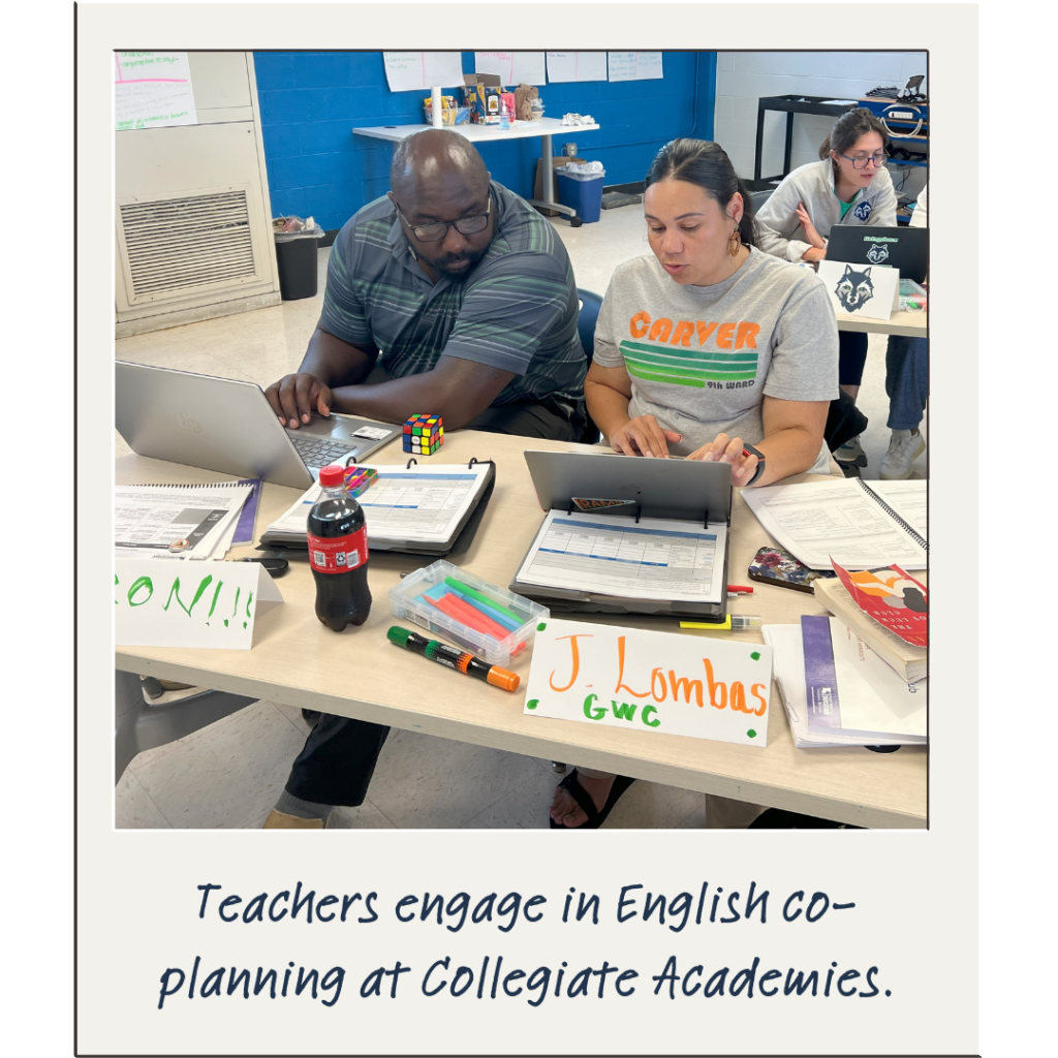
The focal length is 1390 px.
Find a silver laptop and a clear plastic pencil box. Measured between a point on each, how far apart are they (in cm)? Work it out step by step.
Silver laptop: pixel (232, 427), depth ≈ 208.0 cm
Clear plastic pencil box: pixel (459, 628), depth ≈ 173.0 cm
Offset in the image plane ≈ 45.2 cm
Depth offset = 208.0 - 173.0 = 35.0 cm
Distance = √(offset in the image plane² + depth offset²) = √(45.2² + 35.0²) = 57.2 cm
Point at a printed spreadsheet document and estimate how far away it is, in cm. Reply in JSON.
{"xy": [627, 557], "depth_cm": 185.3}
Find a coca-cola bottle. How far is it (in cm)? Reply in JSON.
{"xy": [338, 554], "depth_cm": 171.4}
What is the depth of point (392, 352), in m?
2.782
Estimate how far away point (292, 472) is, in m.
2.110
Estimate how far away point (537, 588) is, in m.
1.787
